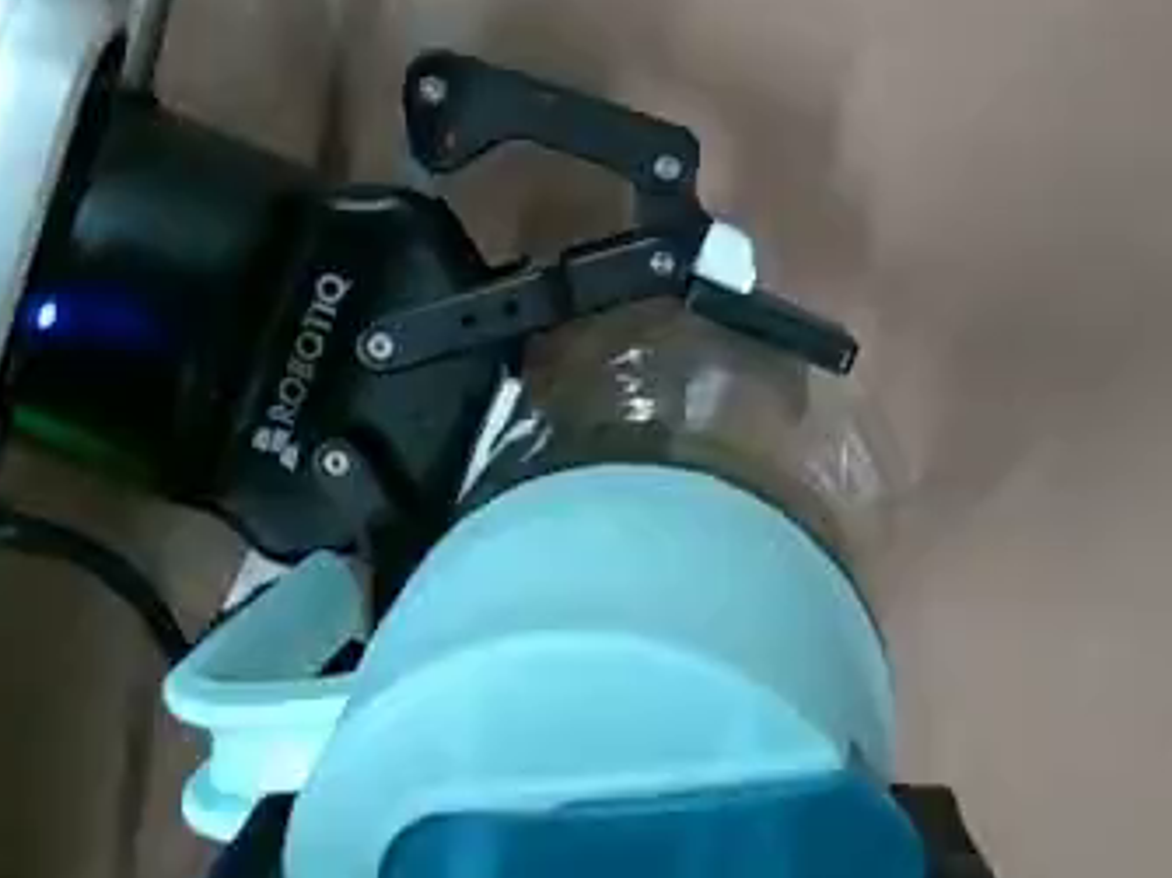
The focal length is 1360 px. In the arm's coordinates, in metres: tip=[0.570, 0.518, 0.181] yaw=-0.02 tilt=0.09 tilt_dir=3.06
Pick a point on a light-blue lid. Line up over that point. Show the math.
Light-blue lid: pixel (610, 855)
Spot straight below the gripper: (616, 830)
Gap right in the image ≈ 0.004 m
Gap up in the image ≈ 0.013 m
Image right, in the arm's axes = (cos(yaw), sin(yaw)) = (cos(-0.02), sin(-0.02)) = (1.000, -0.020)
Image up, in the arm's axes = (-sin(yaw), cos(yaw)) = (0.020, 1.000)
Move = gap right × image right + gap up × image up = 0.004 × (1.000, -0.020) + 0.013 × (0.020, 1.000) = (0.004, 0.013) m
Target = tip + move = (0.570, 0.518) + (0.004, 0.013) = (0.574, 0.531) m
Length of the move = √(0.004² + 0.013²) = 0.014 m
Lined up already (within 0.02 m)? 0.014 < 0.02, so yes
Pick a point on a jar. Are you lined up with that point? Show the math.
Jar: pixel (739, 404)
Spot straight below the gripper: (616, 830)
Gap right in the image ≈ 0.008 m
Gap up in the image ≈ 0.035 m
Image right, in the arm's axes = (cos(yaw), sin(yaw)) = (cos(-0.02), sin(-0.02)) = (1.000, -0.020)
Image up, in the arm's axes = (-sin(yaw), cos(yaw)) = (0.020, 1.000)
Move = gap right × image right + gap up × image up = 0.008 × (1.000, -0.020) + 0.035 × (0.020, 1.000) = (0.009, 0.035) m
Target = tip + move = (0.570, 0.518) + (0.009, 0.035) = (0.579, 0.553) m
Length of the move = √(0.009² + 0.035²) = 0.036 m
Lined up (within 0.02 m)? 0.036 ≥ 0.02, so no
